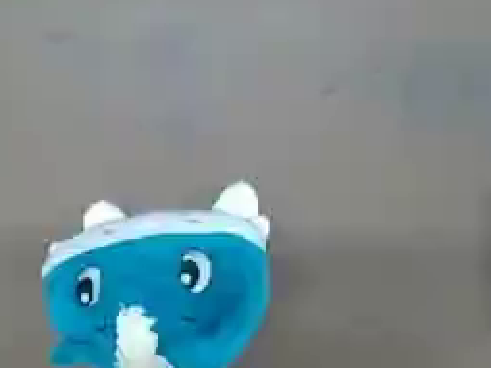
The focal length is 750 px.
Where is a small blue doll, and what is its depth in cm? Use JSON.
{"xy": [155, 295], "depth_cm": 41.3}
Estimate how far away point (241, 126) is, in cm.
57.5
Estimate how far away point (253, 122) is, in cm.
57.4
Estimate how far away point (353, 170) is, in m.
0.578
